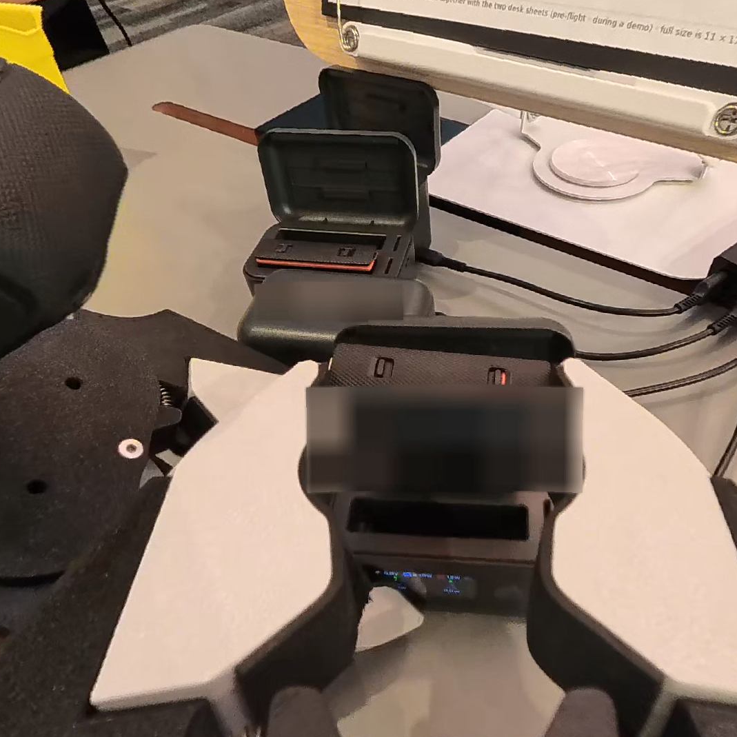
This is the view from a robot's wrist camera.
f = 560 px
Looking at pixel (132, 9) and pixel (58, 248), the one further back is pixel (132, 9).
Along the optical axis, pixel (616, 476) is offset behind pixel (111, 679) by 2cm.
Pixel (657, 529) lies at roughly 7cm from the camera.
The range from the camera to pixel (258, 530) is 8cm.
